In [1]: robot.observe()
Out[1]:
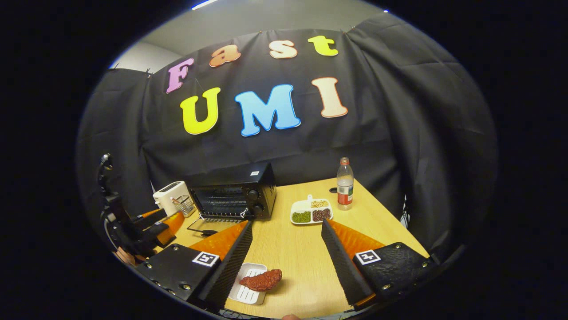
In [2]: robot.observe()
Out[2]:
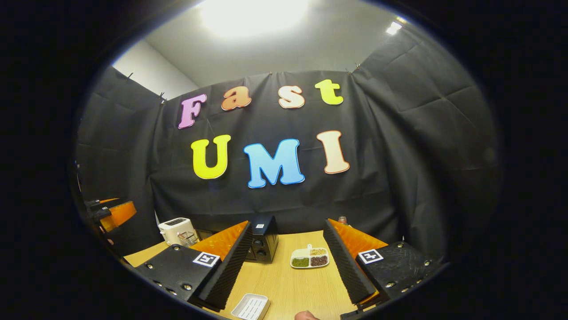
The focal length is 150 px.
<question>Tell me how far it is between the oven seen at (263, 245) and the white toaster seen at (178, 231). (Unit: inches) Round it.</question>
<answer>19 inches.</answer>
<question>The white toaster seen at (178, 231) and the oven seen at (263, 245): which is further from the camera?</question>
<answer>The white toaster.</answer>
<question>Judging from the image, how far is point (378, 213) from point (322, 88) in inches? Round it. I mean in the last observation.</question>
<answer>42 inches.</answer>
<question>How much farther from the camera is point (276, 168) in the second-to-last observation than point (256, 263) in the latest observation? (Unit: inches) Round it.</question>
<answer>13 inches.</answer>
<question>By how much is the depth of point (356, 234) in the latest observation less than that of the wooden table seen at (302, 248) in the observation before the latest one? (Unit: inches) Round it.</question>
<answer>9 inches.</answer>
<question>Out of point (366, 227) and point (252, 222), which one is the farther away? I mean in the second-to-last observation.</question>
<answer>Point (252, 222).</answer>
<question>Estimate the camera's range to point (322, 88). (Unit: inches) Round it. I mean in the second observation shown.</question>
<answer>37 inches.</answer>
